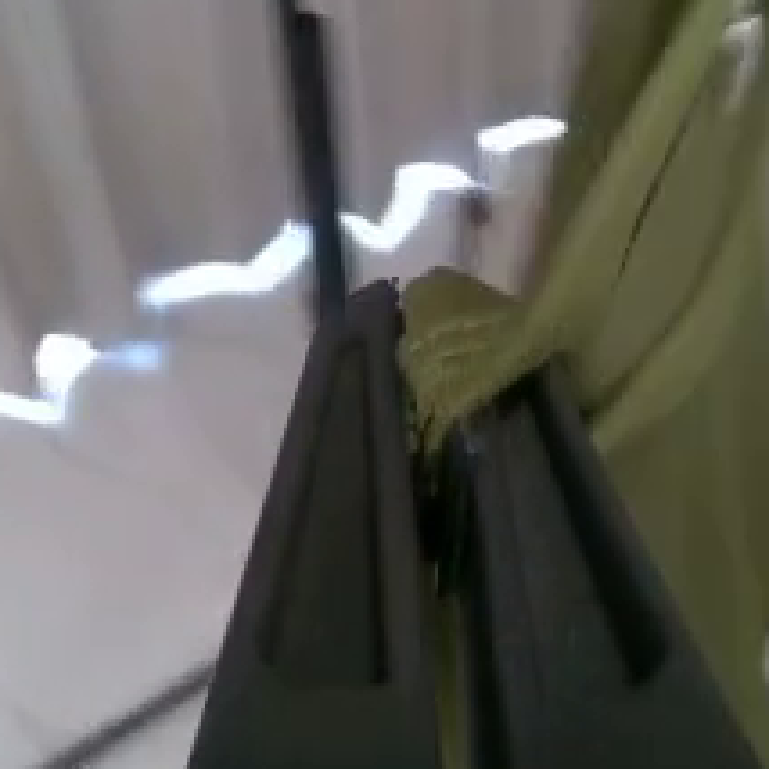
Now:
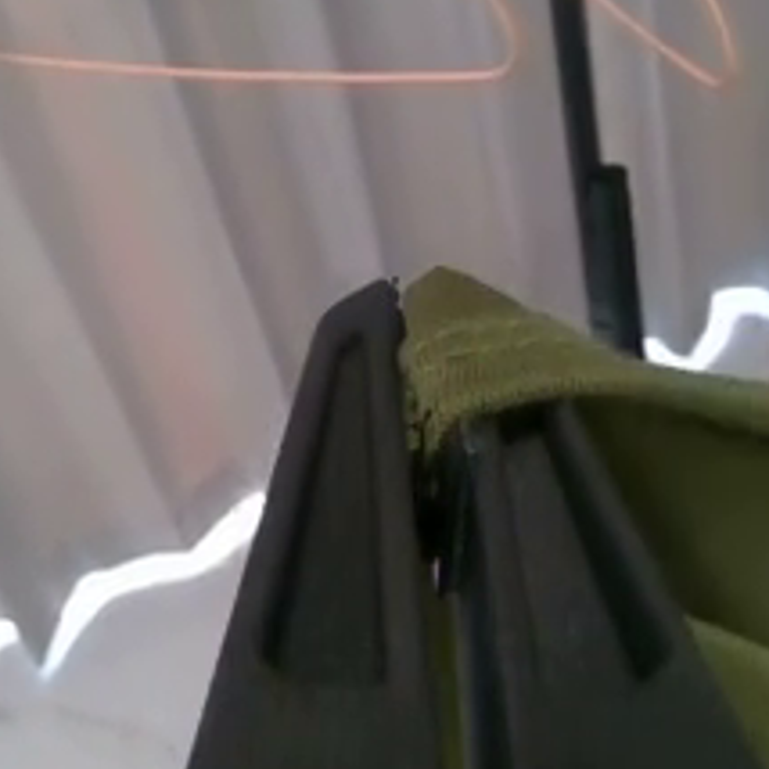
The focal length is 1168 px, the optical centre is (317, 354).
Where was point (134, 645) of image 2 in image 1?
out of view
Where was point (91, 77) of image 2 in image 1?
out of view
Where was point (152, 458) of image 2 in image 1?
out of view
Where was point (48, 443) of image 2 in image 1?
out of view
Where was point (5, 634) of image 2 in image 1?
out of view
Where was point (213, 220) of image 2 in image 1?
out of view
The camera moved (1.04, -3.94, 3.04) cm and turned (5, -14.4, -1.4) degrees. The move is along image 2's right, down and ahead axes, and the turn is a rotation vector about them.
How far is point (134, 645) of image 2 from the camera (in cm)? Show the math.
Same point in image 1: out of view, so can't triangulate
Depth ≈ 152.0 cm
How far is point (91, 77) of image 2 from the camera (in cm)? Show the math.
Same point in image 1: out of view, so can't triangulate
Depth ≈ 123.9 cm
